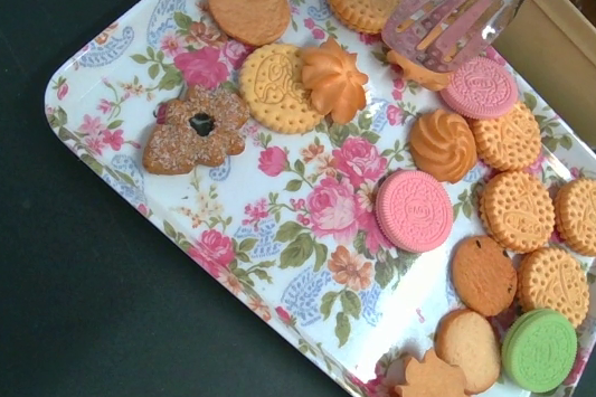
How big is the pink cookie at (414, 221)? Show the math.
True span ≈ 4.4 cm
Endpoints: (414, 170), (414, 252)
Apparent span = 252 - 170 = 82 px
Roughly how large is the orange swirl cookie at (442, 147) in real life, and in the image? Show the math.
True span ≈ 4.0 cm
Endpoints: (431, 113), (454, 183)
Apparent span = √((454 - 431)² + (183 - 113)²) = 74 px
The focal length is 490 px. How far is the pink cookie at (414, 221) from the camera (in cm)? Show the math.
Depth = focal length · true span / apparent span = 490 · 4.4 / 82 = 26.3 cm
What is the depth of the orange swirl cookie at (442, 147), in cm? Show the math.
Depth = focal length · true span / apparent span = 490 · 4.0 / 74 = 26.5 cm
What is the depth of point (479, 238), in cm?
26.8
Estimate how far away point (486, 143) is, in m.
0.28
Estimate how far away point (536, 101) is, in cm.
29.3
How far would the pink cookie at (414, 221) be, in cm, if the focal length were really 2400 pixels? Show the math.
Depth = focal length · true span / apparent span = 2400 · 4.4 / 82 = 128.8 cm
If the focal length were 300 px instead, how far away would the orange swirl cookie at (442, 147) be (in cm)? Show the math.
Depth = focal length · true span / apparent span = 300 · 4.0 / 74 = 16.2 cm
